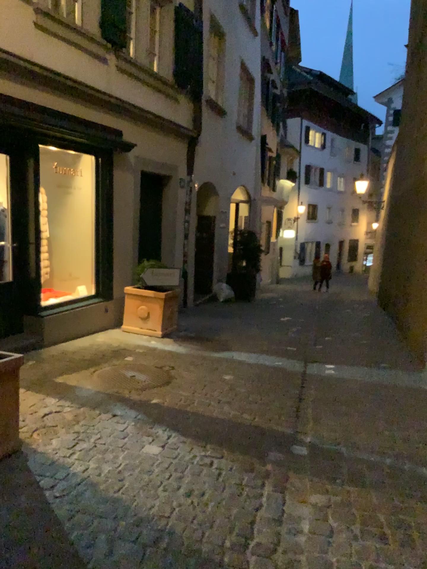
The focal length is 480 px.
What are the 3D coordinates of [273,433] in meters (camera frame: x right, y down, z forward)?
(0.41, 1.04, 3.18)

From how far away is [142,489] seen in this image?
2.40m

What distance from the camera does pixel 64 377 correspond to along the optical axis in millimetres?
3961

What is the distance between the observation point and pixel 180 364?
15.2ft

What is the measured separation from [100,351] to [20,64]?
9.17 ft

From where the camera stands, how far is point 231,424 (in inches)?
129

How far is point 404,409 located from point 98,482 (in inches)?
98.2

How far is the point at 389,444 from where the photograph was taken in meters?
3.09

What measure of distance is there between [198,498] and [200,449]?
0.54 m

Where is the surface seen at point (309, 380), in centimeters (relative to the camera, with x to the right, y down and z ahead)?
(90, 95, 441)

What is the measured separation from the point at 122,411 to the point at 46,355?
153 centimetres

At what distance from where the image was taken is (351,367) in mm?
4887

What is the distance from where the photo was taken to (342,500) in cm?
242

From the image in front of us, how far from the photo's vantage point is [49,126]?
4641 mm

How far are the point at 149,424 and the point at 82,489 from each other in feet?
2.87

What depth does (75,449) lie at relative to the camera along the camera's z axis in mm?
2740

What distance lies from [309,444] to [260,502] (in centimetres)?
79

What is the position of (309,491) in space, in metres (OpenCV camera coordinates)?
(0.51, 1.12, 2.49)
